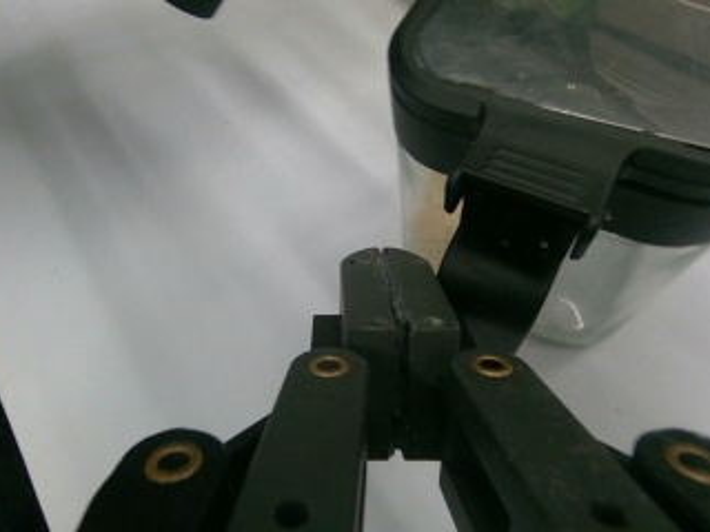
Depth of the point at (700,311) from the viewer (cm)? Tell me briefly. The estimated depth of the point at (700,311) from the camera is 15.0 centimeters.
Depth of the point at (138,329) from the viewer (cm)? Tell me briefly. The estimated depth of the point at (138,329) from the camera is 17.3 centimeters.
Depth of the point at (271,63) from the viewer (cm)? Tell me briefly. The estimated depth of the point at (271,63) from the camera is 22.6 centimeters.
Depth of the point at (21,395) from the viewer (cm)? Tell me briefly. The estimated depth of the point at (21,395) from the camera is 16.7 centimeters.
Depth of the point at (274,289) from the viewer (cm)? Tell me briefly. The estimated depth of the point at (274,289) from the camera is 17.3 centimeters.
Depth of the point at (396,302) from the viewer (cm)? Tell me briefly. The estimated depth of the point at (396,302) from the camera is 8.1 centimeters.
